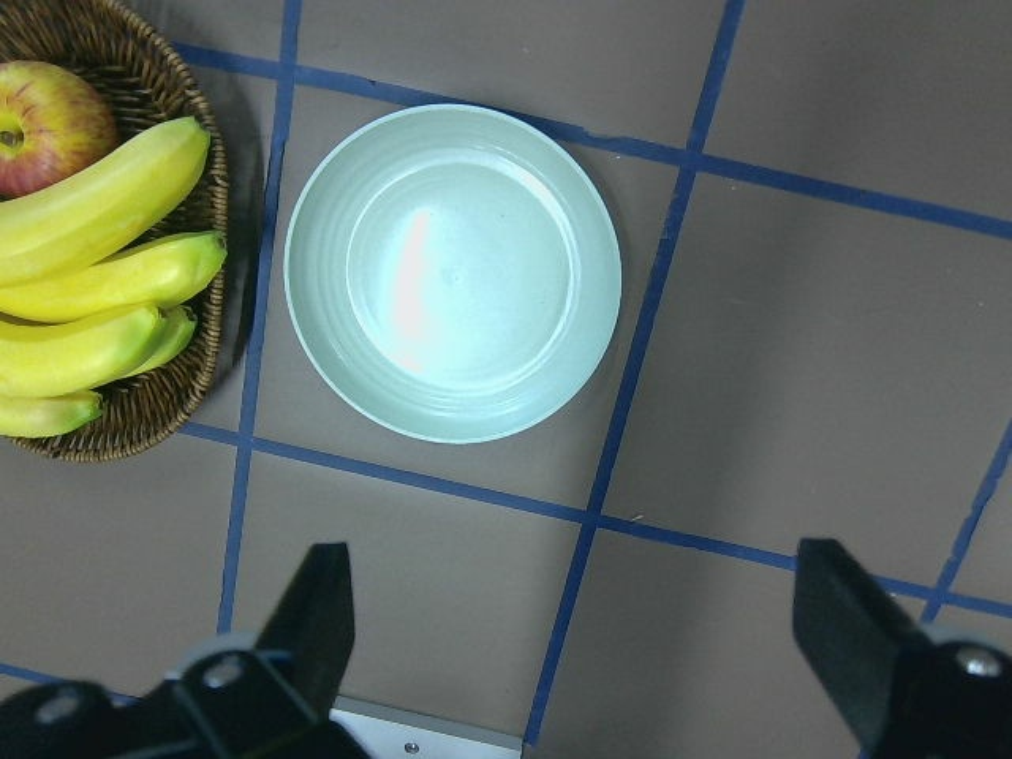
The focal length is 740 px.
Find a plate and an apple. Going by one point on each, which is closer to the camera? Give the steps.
Plate: at (454, 268), depth ≈ 44.4 cm
Apple: at (57, 125), depth ≈ 37.5 cm
Depths: 37.5 < 44.4
Closer to the camera: apple
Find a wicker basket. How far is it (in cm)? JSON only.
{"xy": [97, 38], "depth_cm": 40.9}
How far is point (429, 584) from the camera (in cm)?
51.7
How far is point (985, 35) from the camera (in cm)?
39.5
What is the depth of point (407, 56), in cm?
41.8
